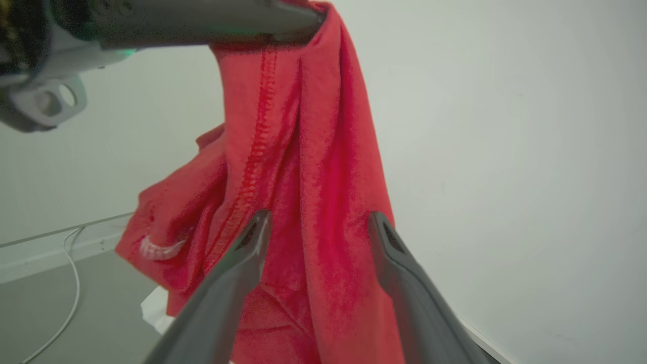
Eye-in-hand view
Operator: How far is the surface at [528, 181] from where the picture was taken in centimetres?
Robot: 37.6cm
Operator: Estimate depth: the surface at [481, 56]. Give it in centimetres.
Robot: 36.1cm
Operator: From this vantage point, how far off is the surface at [591, 83] in centimetres?
Robot: 30.9cm
Operator: Looking at this photo, what's the depth of the surface at [527, 120] in centimetres?
Robot: 35.7cm
Operator: Is the surface at [463, 85] more than 20cm from where the picture was taken?
Robot: yes
Operator: Can you tell how far the surface at [594, 256] is from the camera in centimetres?
Robot: 35.5cm
